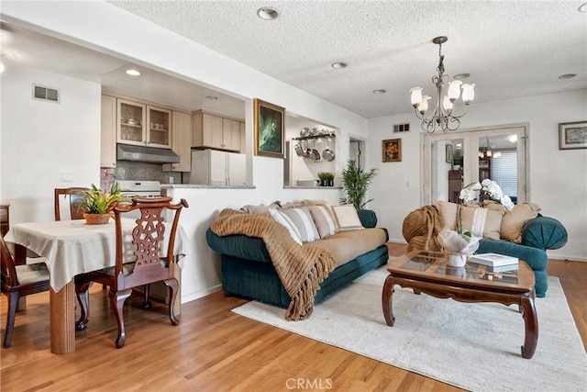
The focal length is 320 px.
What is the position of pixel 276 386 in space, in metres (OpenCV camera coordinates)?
(-0.09, 0.98, 1.67)

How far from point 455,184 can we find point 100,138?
5.60m

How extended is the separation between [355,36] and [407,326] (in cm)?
251

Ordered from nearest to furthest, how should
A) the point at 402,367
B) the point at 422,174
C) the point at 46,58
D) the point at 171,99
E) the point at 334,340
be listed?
the point at 402,367 < the point at 334,340 < the point at 46,58 < the point at 171,99 < the point at 422,174

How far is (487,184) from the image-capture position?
2.56m

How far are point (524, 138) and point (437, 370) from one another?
15.5 feet

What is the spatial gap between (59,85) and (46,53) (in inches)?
25.9

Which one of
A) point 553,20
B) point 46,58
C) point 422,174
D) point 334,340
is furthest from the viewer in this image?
point 422,174

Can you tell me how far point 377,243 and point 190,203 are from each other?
86.7 inches

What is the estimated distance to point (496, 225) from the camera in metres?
3.61

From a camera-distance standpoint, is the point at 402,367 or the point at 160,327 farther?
the point at 160,327

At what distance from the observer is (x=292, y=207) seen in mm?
3686

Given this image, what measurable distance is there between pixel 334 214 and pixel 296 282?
70.3 inches

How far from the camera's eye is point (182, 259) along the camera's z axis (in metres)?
2.62

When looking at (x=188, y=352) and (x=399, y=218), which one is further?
(x=399, y=218)

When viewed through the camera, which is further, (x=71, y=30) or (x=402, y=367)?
(x=71, y=30)

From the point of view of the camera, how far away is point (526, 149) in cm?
504

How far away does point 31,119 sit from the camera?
3.55 meters

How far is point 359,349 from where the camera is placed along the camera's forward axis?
203 cm

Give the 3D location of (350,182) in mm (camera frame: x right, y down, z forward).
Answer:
(960, -230, 5398)

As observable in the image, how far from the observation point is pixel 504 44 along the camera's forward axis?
313 cm

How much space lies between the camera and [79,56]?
10.6ft

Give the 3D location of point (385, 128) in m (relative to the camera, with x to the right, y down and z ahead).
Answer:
(1.80, -1.30, 6.28)
